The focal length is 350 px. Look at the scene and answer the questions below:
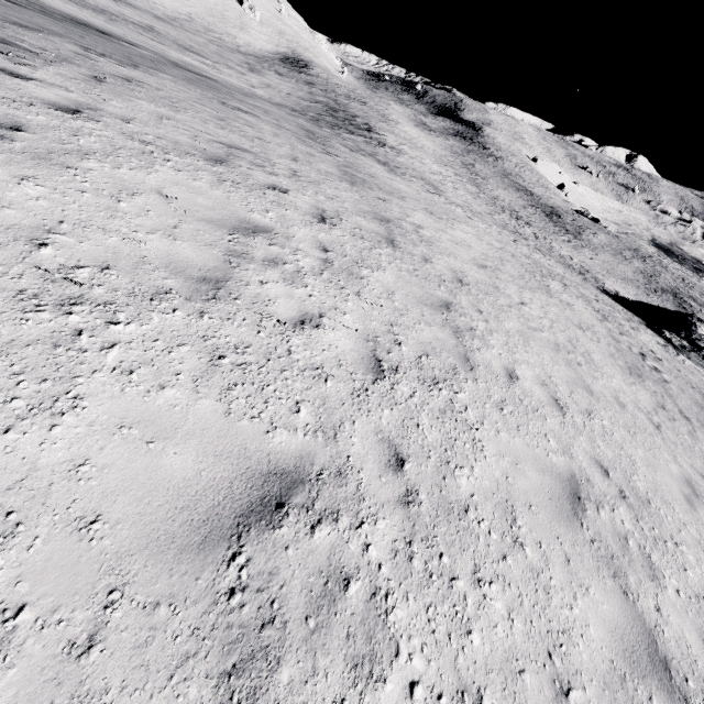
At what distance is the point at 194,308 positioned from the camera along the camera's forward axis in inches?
142

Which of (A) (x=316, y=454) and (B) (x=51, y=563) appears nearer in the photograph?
(B) (x=51, y=563)

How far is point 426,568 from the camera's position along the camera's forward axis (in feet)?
9.41

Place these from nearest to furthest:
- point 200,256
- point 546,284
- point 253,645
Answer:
point 253,645 → point 200,256 → point 546,284

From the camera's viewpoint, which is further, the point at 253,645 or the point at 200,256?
the point at 200,256

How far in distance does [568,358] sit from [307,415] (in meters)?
8.45

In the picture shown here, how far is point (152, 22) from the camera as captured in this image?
42.8 meters

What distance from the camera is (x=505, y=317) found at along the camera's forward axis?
29.8 ft

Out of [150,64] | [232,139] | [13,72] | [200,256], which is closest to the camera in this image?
[200,256]

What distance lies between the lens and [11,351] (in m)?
2.45

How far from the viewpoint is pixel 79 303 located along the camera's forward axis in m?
2.99

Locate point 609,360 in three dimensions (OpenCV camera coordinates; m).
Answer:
(8.34, 0.27, 11.38)

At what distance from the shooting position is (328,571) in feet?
8.13

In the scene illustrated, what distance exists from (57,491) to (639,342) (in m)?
22.1

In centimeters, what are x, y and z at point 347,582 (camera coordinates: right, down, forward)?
(-3, 163, 249)

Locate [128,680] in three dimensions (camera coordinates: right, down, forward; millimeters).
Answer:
(-1071, 1571, 1685)

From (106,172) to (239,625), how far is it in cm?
522

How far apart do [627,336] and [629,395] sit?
384 inches

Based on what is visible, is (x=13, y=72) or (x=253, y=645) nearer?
(x=253, y=645)

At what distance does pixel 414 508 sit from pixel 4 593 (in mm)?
2733

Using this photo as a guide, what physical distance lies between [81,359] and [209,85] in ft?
55.3

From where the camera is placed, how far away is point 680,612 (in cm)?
403

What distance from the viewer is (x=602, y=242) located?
58.6 metres
